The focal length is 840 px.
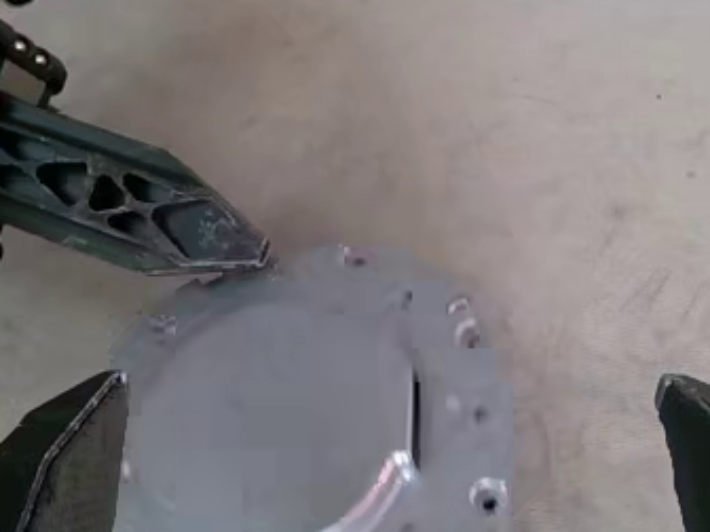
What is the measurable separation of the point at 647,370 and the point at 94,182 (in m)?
0.132

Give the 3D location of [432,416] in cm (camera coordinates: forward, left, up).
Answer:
(16.7, -1.5, -3.0)

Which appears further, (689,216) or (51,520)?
(689,216)

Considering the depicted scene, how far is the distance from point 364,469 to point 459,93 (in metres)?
0.134

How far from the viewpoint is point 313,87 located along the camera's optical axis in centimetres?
26.5

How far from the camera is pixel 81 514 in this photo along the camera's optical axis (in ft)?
0.264

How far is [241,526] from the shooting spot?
0.162 metres

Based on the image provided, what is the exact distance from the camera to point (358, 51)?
0.895ft

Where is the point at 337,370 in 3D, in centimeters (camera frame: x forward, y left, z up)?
(17.4, 0.4, -2.2)

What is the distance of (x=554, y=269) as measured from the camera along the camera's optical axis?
8.39 inches

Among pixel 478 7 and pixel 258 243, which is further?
pixel 478 7

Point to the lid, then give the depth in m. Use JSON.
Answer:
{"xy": [307, 471], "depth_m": 0.164}

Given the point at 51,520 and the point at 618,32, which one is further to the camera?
the point at 618,32

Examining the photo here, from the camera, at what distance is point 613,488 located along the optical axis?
180 mm

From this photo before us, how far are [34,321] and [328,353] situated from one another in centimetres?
10.0

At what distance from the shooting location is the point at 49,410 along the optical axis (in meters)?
0.090

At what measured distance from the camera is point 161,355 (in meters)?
0.184

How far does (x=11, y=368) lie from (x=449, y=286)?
12.4cm
